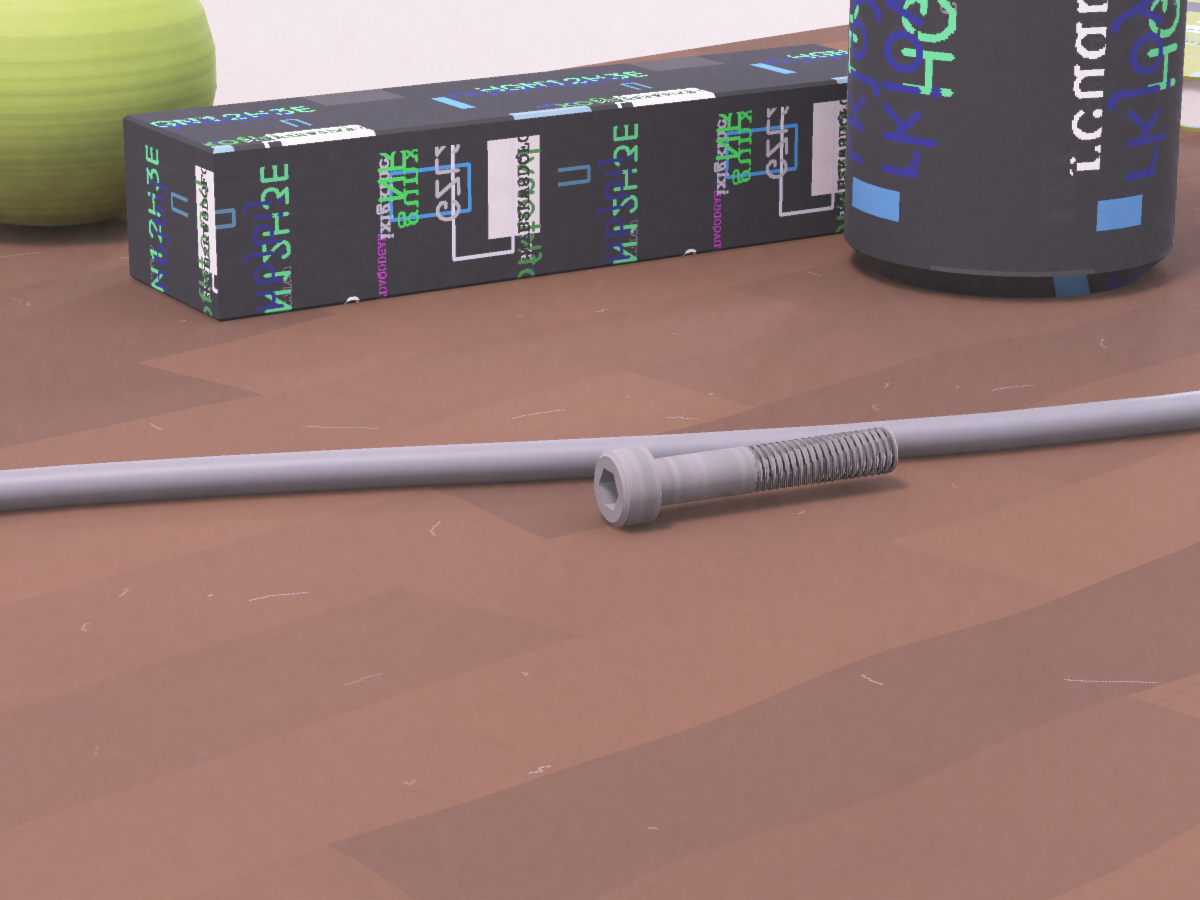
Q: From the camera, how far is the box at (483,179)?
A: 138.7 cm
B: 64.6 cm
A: B
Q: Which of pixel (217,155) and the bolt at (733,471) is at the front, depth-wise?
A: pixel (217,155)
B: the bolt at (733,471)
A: B
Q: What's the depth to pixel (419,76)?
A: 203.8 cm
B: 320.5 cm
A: B
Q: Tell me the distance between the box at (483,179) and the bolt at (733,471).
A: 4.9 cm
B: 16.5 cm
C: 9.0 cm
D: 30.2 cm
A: B
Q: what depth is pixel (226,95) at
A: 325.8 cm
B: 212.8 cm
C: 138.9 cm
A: A
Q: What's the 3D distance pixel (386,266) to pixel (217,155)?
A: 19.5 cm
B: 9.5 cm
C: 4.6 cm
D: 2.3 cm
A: C
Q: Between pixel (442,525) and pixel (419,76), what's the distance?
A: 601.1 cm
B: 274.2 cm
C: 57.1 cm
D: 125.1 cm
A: B
